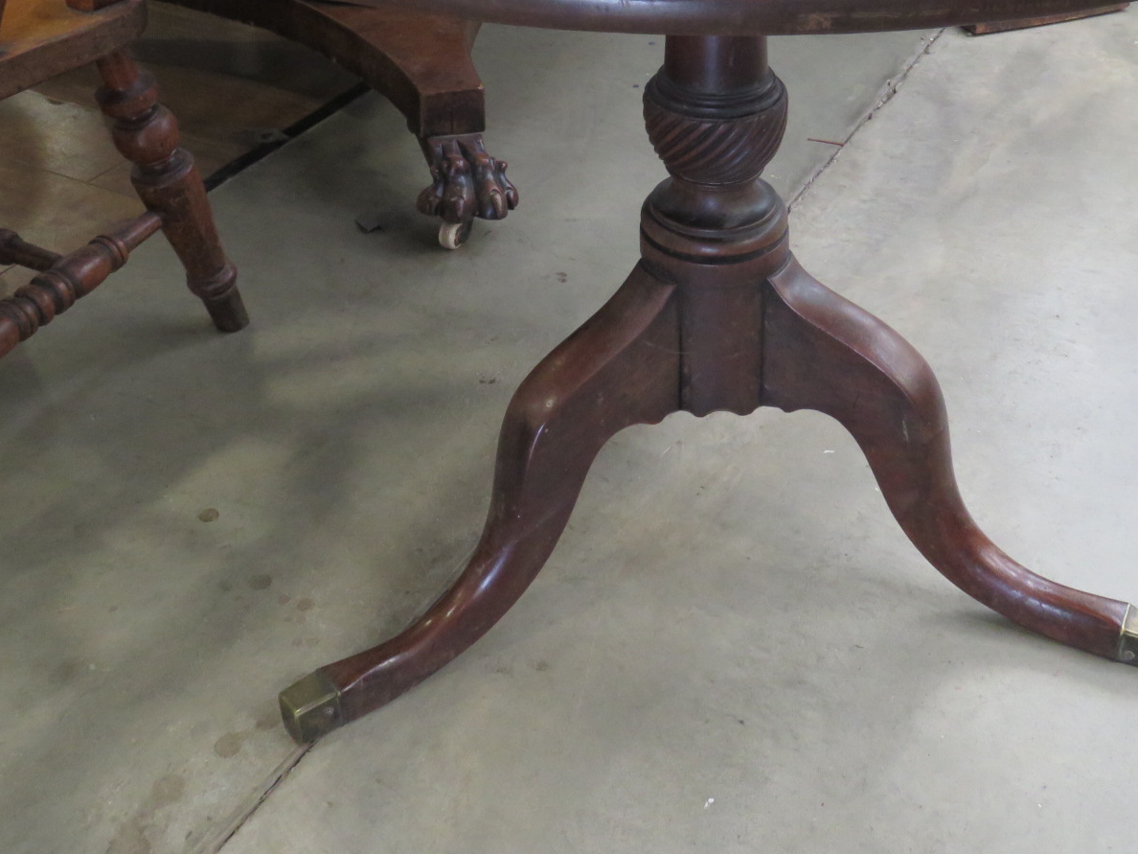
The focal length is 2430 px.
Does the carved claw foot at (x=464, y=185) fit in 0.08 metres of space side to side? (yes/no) no
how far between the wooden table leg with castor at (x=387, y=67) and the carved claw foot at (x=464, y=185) 0.17 metres
